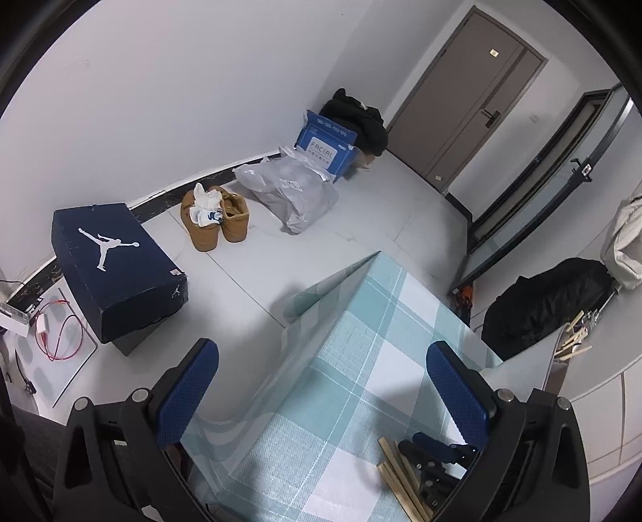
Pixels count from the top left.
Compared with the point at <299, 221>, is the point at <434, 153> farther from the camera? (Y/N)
Y
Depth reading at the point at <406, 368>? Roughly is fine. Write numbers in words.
eleven inches
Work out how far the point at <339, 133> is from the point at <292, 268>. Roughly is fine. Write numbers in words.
twenty-eight inches
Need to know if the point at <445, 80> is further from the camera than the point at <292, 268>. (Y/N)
Y
